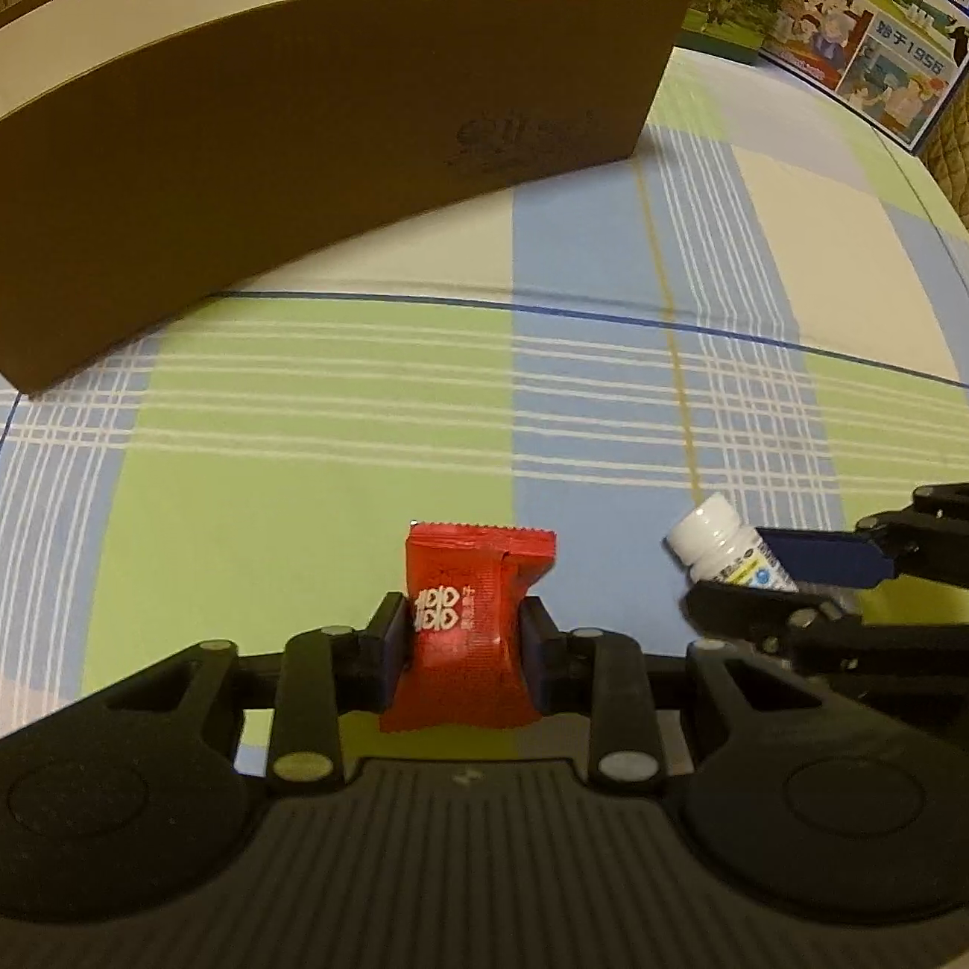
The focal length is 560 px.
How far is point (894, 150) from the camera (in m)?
0.363
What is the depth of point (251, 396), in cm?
20.0
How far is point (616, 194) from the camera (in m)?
0.263
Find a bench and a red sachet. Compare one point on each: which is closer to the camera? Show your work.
Bench: at (332, 463), depth ~ 19.3 cm
Red sachet: at (468, 634), depth ~ 13.2 cm
Depths: 13.2 < 19.3
Closer: red sachet
